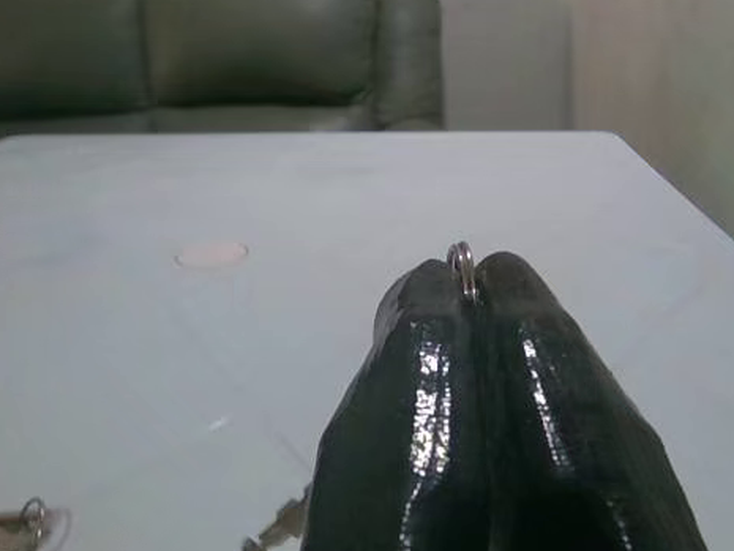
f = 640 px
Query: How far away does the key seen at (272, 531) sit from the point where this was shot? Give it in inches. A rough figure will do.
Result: The camera is 9 inches from the key seen at (272, 531).
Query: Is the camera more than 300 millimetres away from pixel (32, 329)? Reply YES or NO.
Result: YES
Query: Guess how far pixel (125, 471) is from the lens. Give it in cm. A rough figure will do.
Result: The camera is 26 centimetres from pixel (125, 471).
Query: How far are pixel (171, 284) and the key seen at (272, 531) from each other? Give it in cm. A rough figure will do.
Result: approx 22 centimetres
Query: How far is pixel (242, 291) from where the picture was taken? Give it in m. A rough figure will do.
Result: Looks like 0.40 metres.
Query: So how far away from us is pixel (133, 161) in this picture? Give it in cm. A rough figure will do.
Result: Somewhere near 84 centimetres.
